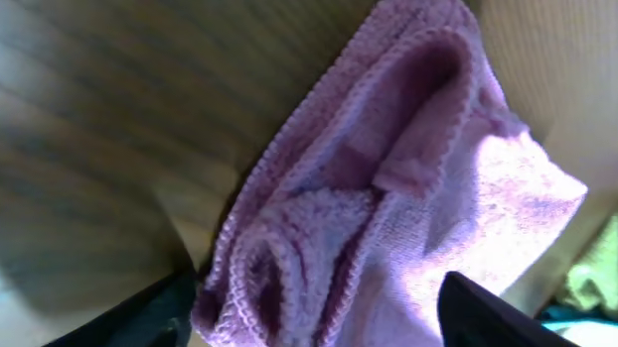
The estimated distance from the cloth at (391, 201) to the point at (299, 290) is 3 centimeters.
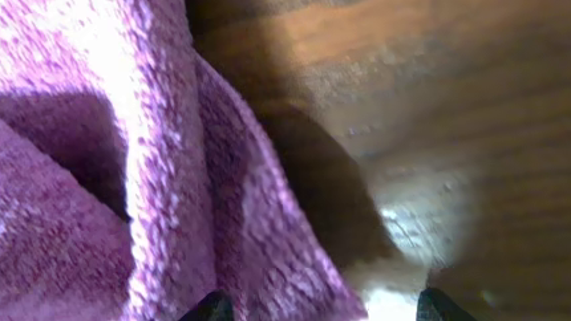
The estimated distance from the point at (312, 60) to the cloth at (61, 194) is 7 centimeters.
